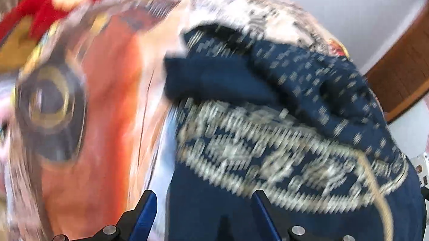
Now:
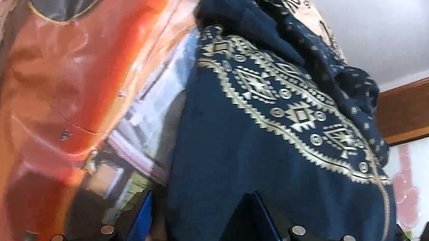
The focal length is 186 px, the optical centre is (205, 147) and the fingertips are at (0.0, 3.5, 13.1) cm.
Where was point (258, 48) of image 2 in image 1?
[230, 103]
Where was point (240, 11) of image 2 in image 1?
[198, 79]
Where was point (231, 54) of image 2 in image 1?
[202, 132]
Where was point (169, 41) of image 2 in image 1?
[151, 136]
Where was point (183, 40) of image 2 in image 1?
[163, 128]
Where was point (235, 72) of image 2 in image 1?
[207, 150]
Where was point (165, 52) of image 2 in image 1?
[150, 149]
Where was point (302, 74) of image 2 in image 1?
[277, 113]
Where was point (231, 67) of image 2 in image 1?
[203, 145]
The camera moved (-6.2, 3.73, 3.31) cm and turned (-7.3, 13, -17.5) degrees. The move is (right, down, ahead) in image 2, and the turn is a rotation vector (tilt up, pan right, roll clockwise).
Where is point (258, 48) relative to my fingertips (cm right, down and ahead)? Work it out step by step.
Same point in image 1: (230, 103)
Lens distortion: too large to triangulate
Depth by eye ≈ 18.8 cm
Right of the camera ≈ 6.2 cm
Down from the camera ≈ -11.6 cm
From the fingertips = (right, down, depth) - fingertips = (6.2, -11.6, 18.8) - (0.0, 3.5, 13.1) = (6.2, -15.1, 5.7) cm
Is that point where the fingertips would close? no
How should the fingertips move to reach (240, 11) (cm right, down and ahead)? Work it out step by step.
Same point in image 1: (198, 79)
Lens distortion: too large to triangulate
Depth by eye ≈ 17.8 cm
Right of the camera ≈ 4.3 cm
Down from the camera ≈ -16.4 cm
From the fingertips = (right, down, depth) - fingertips = (4.3, -16.4, 17.8) - (0.0, 3.5, 13.1) = (4.3, -19.9, 4.7) cm
Is that point where the fingertips would close? no
